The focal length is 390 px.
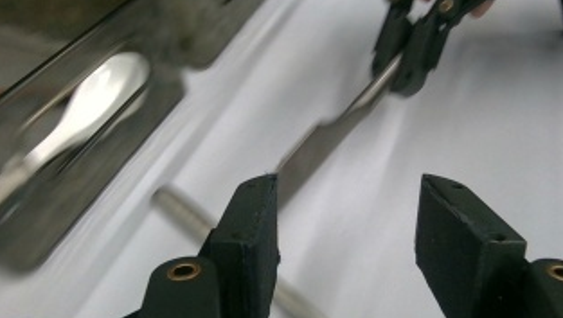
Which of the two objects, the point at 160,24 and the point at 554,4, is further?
the point at 554,4

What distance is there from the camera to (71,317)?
17.3 cm

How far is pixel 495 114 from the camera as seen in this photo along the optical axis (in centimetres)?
25.3

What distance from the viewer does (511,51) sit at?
0.981 ft

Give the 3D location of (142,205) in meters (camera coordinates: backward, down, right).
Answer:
(-0.212, 0.025, -0.073)

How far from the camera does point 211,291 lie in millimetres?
64

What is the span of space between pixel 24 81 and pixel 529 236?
240 millimetres

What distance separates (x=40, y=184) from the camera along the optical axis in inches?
7.03

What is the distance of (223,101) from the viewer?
0.27 m

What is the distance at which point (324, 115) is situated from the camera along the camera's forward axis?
10.04 inches

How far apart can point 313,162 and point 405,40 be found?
8.1cm

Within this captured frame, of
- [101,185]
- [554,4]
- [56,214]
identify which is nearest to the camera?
[56,214]

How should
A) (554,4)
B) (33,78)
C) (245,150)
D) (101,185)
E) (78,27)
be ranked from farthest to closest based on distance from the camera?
(554,4) > (78,27) > (245,150) > (101,185) > (33,78)

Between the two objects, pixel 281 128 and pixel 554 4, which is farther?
pixel 554 4

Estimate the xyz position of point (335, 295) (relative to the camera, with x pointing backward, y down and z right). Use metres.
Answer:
(-0.175, 0.063, 0.025)

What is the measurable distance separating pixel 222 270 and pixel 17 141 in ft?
0.43

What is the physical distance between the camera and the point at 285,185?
21.1 cm

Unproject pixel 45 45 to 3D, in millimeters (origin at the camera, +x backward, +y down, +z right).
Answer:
(-309, -83, -173)

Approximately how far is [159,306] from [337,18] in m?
0.32

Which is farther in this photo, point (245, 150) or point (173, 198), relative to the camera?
point (245, 150)

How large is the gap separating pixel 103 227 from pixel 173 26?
0.14m

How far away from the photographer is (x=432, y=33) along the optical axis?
0.624ft

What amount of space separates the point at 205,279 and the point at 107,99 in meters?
0.16
